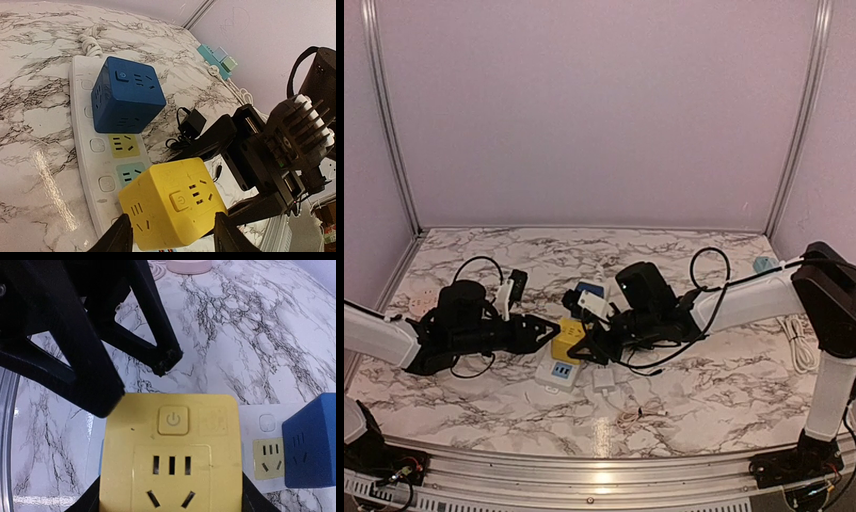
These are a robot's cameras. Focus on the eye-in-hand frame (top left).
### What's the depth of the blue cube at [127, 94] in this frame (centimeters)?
15.4cm

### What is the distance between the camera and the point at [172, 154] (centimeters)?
27.2cm

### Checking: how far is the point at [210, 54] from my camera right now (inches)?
23.3in

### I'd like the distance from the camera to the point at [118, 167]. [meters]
0.175m

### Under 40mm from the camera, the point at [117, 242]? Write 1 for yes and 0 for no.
0

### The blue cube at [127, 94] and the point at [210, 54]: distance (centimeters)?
53.0cm

